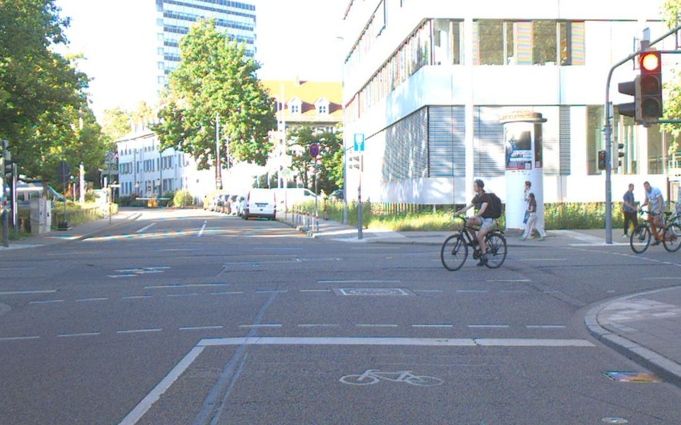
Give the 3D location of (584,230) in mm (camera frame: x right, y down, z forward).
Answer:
(9011, 643, 38010)

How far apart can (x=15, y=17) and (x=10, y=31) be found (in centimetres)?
177

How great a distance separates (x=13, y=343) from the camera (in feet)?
39.6

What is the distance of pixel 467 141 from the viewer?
4708cm

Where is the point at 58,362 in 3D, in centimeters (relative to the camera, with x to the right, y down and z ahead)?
(-278, 142, 1054)

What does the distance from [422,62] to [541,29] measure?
758 cm

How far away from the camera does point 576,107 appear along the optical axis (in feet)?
155

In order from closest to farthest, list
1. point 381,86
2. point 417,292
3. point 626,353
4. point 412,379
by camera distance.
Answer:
1. point 412,379
2. point 626,353
3. point 417,292
4. point 381,86

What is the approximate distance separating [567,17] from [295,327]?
3780cm

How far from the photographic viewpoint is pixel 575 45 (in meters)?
47.5

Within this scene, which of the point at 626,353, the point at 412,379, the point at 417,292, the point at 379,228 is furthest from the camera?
the point at 379,228

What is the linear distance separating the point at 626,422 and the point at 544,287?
32.9ft

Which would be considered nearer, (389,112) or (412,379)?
(412,379)

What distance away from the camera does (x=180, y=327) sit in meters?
12.9

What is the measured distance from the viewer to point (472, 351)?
10658 mm

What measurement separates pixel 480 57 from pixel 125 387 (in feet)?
147

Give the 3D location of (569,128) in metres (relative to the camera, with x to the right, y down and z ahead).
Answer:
(10.50, -3.70, 47.37)

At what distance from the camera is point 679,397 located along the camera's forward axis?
825 centimetres

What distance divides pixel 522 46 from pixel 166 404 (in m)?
41.2

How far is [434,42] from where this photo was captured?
51.1 metres

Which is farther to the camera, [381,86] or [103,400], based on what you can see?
[381,86]

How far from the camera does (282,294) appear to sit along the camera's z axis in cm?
1631

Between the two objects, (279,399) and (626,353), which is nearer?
(279,399)
